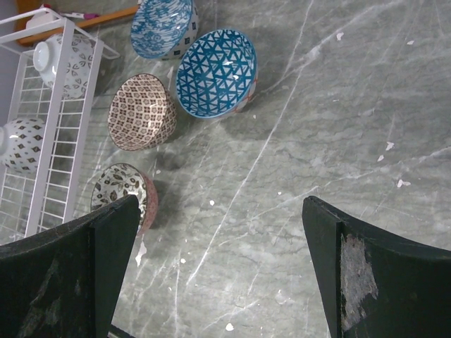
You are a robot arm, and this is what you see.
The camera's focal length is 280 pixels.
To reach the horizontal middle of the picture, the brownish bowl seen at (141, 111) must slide right.
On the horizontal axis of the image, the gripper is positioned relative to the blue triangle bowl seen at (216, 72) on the right.
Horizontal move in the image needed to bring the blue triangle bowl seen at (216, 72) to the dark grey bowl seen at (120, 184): left.
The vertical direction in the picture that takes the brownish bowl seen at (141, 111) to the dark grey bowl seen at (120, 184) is down.
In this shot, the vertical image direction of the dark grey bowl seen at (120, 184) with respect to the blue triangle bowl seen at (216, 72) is down.
